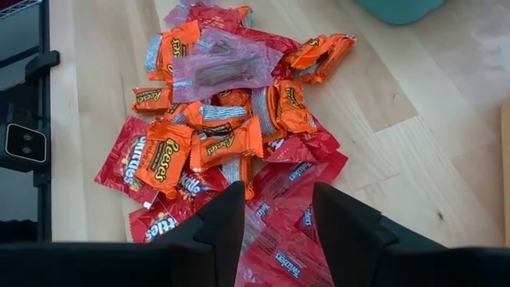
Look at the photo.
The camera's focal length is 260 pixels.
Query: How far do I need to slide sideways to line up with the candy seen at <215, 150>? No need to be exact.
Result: Left 51 millimetres
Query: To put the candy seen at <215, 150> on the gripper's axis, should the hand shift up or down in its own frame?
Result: Down
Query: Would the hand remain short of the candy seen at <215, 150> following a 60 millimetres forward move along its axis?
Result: Yes
